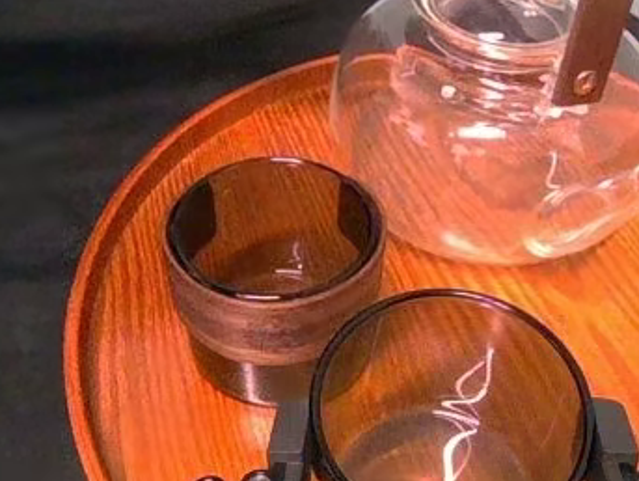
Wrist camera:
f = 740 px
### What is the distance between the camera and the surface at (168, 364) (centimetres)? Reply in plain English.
Roughly 27.6 cm.

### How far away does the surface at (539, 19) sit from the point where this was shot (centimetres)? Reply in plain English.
Maybe 26.1 cm.

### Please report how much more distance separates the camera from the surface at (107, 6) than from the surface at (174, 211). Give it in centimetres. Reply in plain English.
The gap is 22.7 cm.

